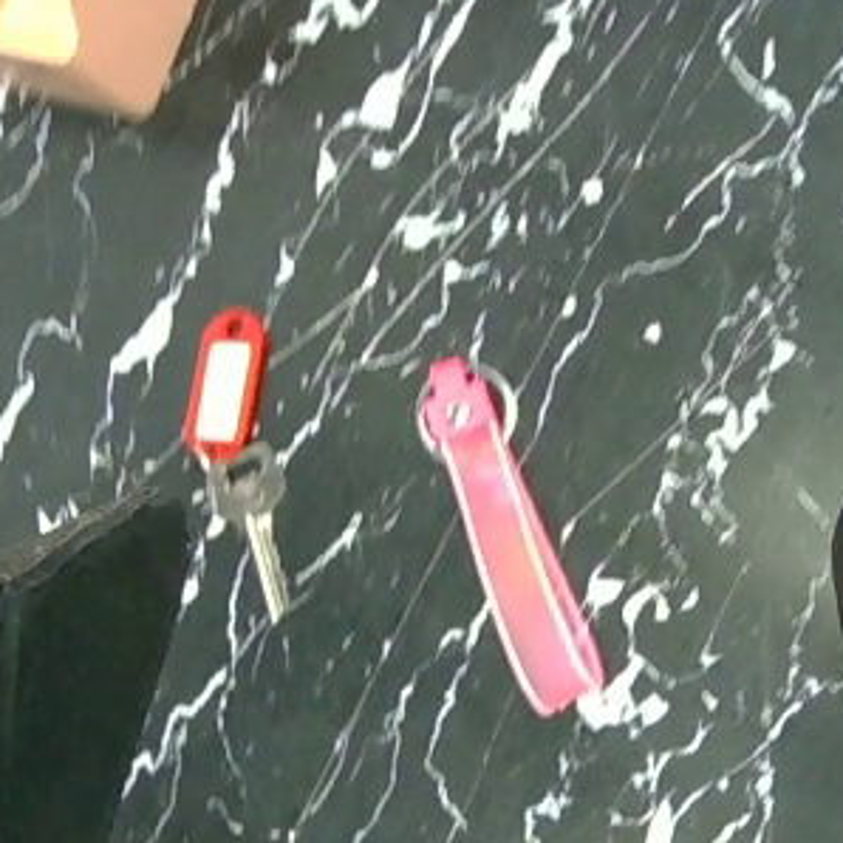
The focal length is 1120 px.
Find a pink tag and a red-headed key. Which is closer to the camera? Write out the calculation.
Pink tag: at (544, 629), depth ≈ 30.2 cm
Red-headed key: at (236, 343), depth ≈ 35.4 cm
Depths: 30.2 < 35.4
Closer to the camera: pink tag
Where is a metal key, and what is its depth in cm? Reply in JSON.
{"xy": [247, 485], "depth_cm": 34.3}
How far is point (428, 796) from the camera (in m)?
0.308
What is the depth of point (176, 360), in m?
0.361
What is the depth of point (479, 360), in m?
0.332
